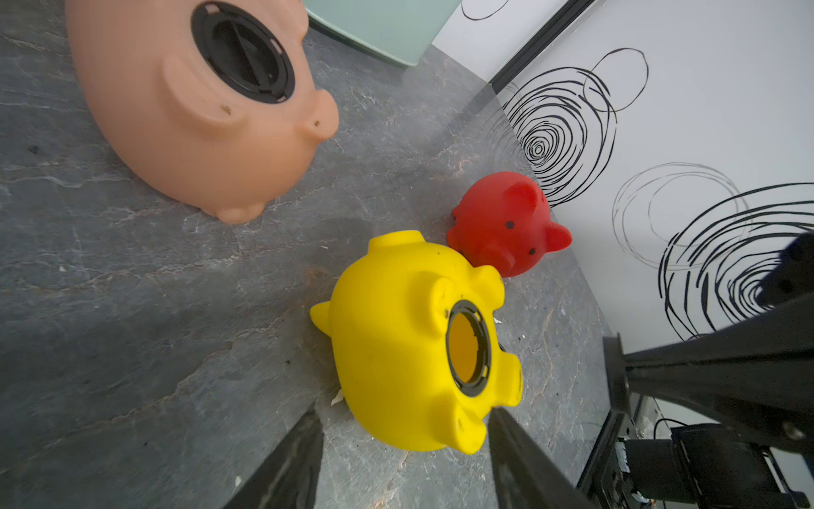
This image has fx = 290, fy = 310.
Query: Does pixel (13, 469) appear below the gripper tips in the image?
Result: Yes.
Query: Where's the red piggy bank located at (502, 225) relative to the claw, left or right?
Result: Pretty sure it's right.
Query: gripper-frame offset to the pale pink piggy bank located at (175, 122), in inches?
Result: It's 3.5 in left, 3.2 in up and 2.3 in forward.
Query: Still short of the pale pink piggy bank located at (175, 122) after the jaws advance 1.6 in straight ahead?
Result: yes
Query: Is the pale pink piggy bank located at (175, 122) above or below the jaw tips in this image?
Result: In the image, the pale pink piggy bank located at (175, 122) is above the jaw tips.
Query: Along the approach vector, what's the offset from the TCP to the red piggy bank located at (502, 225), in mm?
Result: 204 mm from the fingertips.
